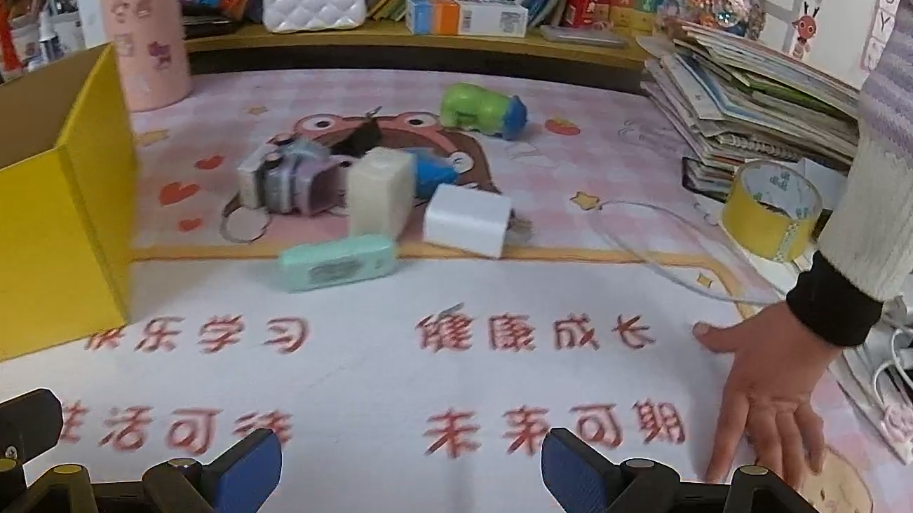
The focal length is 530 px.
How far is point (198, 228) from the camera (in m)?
0.341
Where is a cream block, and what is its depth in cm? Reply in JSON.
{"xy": [382, 191], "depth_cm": 29.8}
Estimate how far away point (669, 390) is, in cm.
25.6
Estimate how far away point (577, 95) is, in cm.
55.1
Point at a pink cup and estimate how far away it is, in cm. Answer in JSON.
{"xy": [145, 36], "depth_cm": 43.6}
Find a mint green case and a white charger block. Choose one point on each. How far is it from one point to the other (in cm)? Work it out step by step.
Mint green case: pixel (338, 263), depth: about 29.3 cm
White charger block: pixel (468, 219), depth: about 31.3 cm
Gap in the image plane: about 8.1 cm
Depth gap = 31.3 - 29.3 = 2.0 cm
Total distance = sqrt(gap in the image plane^2 + depth gap^2) = sqrt(8.1^2 + 2.0^2) = 8.3 cm
